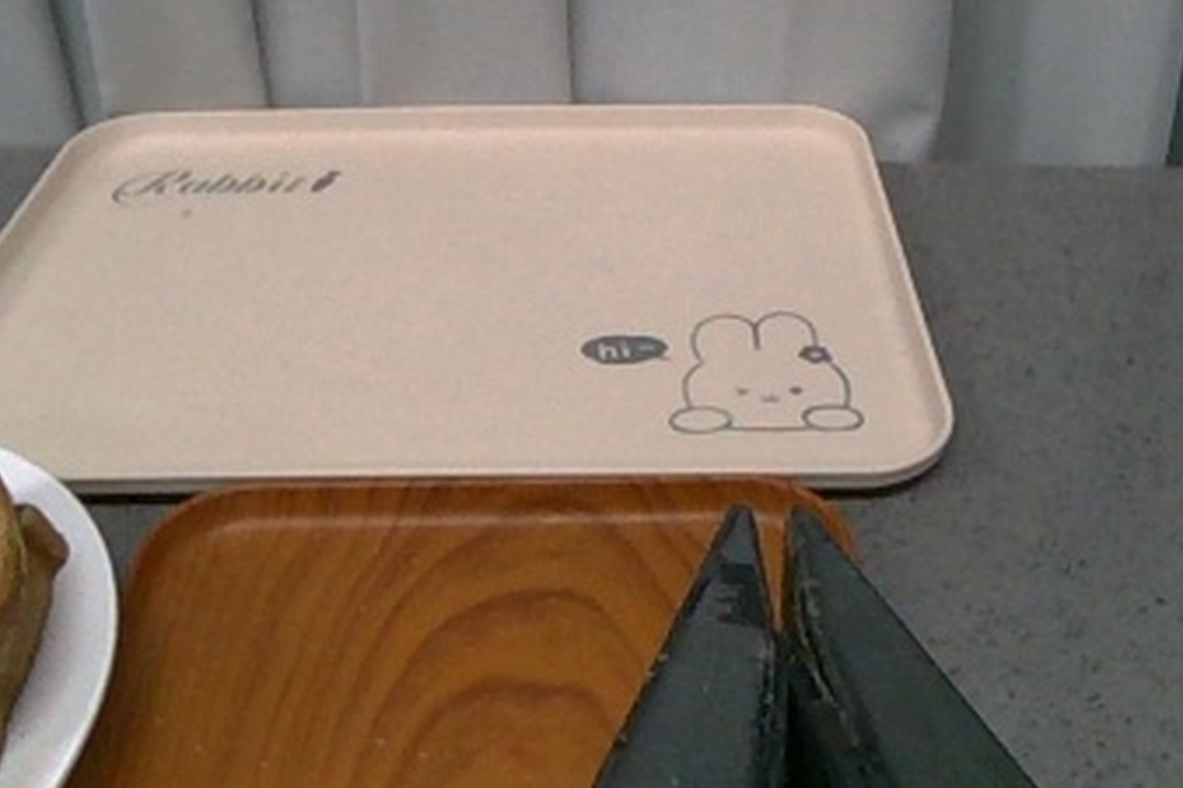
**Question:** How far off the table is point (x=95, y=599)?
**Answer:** around 3.5 centimeters

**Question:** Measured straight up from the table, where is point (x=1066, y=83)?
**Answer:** around 3.5 centimeters

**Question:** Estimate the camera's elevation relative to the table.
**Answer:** around 31.4 centimeters

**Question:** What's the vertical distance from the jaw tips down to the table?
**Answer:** around 24.3 centimeters

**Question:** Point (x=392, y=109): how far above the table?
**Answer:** around 2.1 centimeters

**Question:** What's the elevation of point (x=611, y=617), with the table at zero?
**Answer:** around 0.0 centimeters

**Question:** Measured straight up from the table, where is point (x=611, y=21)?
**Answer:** around 5.9 centimeters

